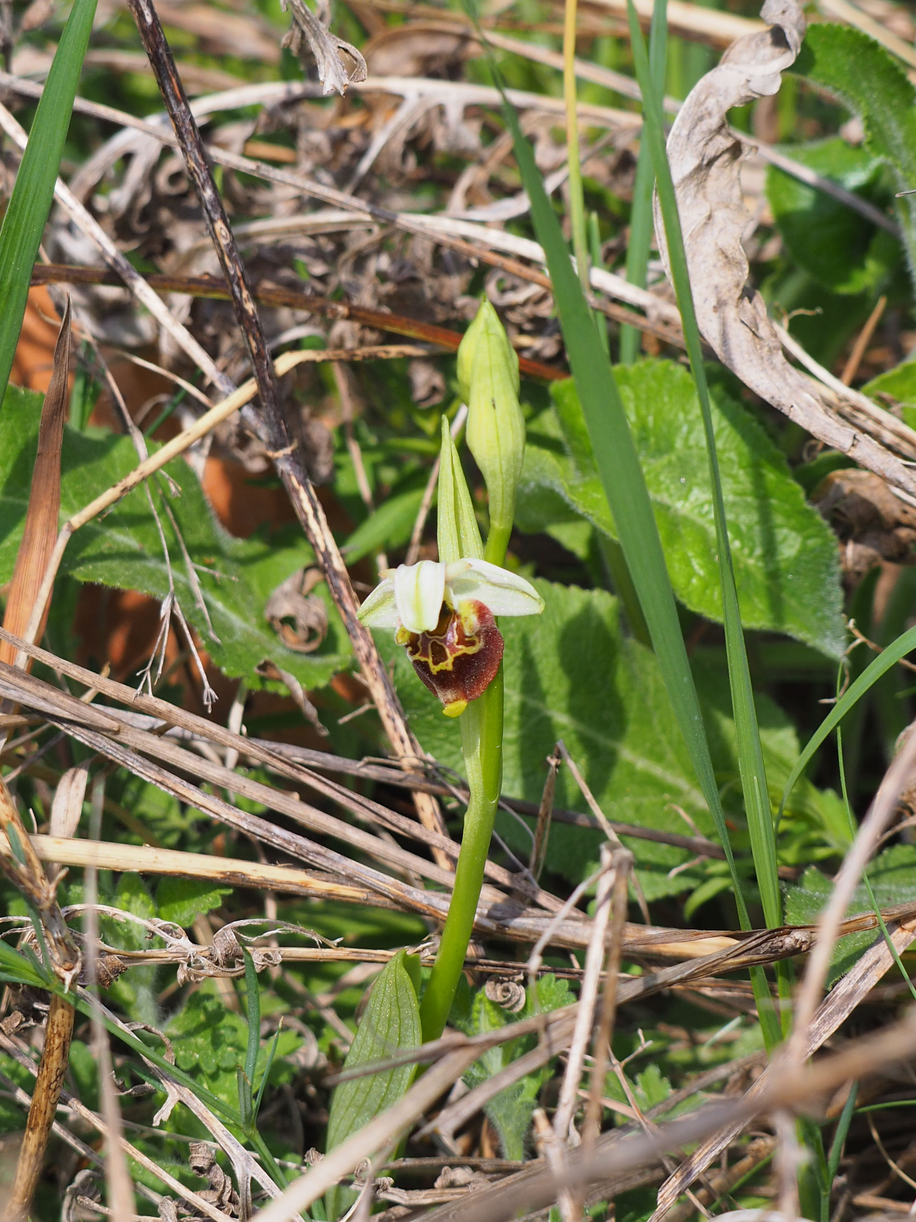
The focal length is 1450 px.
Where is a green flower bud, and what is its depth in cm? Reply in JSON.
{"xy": [492, 419], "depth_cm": 18.1}
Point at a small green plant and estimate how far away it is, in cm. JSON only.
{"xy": [464, 620], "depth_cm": 17.3}
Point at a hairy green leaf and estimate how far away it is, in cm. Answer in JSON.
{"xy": [685, 502], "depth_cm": 22.7}
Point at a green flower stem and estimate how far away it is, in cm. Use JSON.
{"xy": [472, 853], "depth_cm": 17.5}
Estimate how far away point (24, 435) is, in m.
0.22
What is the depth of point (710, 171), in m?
0.22
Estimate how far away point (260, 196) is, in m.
0.27
